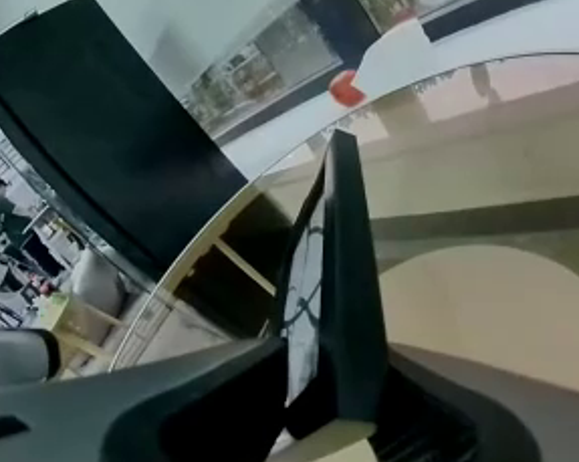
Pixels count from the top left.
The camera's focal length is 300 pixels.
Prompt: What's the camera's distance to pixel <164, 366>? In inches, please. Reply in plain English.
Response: Pixel <164, 366> appears at a camera distance of 3.1 inches.

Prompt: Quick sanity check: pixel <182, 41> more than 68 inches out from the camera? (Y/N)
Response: N

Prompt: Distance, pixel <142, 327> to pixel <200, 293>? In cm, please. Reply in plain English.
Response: Measured in 3D, the distance from pixel <142, 327> to pixel <200, 293> is 42.3 centimeters.

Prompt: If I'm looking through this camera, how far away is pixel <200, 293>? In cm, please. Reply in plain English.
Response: The distance from the camera to pixel <200, 293> is 82.0 centimeters.

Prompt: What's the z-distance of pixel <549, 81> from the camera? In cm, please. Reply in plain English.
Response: Seen from the camera, pixel <549, 81> lies at a depth of 20.9 centimeters.

